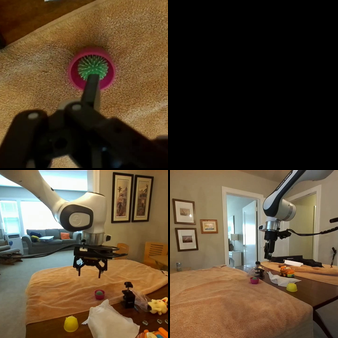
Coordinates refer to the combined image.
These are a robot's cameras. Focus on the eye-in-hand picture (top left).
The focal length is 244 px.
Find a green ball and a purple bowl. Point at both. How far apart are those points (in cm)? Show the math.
Green ball: at (93, 64), depth ≈ 30.2 cm
Purple bowl: at (73, 75), depth ≈ 30.4 cm
Offset across the image ≈ 2.8 cm
Depth offset = 30.4 - 30.2 = 0.2 cm
Total distance = sqrt(offset across the image^2 + depth offset^2) = sqrt(2.8^2 + 0.2^2) = 2.8 cm
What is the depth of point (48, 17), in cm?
30.7
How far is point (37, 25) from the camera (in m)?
0.310
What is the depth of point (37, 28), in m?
0.313
